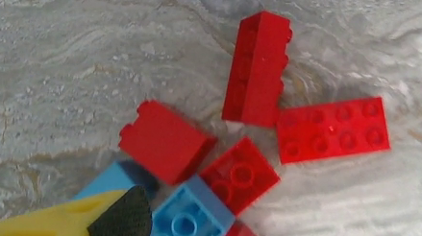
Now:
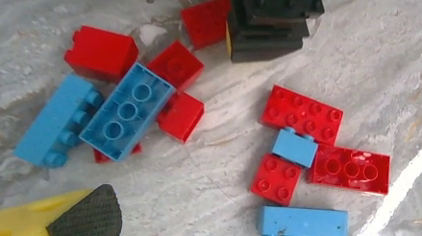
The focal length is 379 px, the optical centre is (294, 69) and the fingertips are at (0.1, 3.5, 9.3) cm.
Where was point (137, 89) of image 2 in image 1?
[179, 221]
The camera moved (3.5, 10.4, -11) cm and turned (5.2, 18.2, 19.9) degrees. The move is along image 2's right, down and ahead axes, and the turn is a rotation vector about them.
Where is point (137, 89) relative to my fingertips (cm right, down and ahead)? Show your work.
Match in image 1: (179, 221)
Lens distortion: small
With the camera's turn undone = (179, 221) rotated by (-5.2, -18.2, -19.9) degrees = (103, 348)
Shift in y = 348 − 89 = 259 px
Pixels from centre = 348 − 69 = 279 px
Depth = (focal length × move down − pixels from centre × move ahead) ÷ shift = (379 × 10.4 − 279 × (-11)) ÷ 259 = (3941.6 − (-3069)) ÷ 259 = 7010.6 ÷ 259 = 27.1 cm
Right of the camera = (x − centre x) × depth ÷ focal length = (137 − 294) × 27.1 ÷ 379 = -11.2 cm
Down from the camera = (y − centre y) × depth ÷ focal length = (89 − 69) × 27.1 ÷ 379 = 1.4 cm
Offset = (right, down, depth) − fingertips = (-11.2, 1.4, 27.1) − (0.1, 3.5, 9.3) = (-11.3, -2.1, 17.8) cm
Between the fingers? no
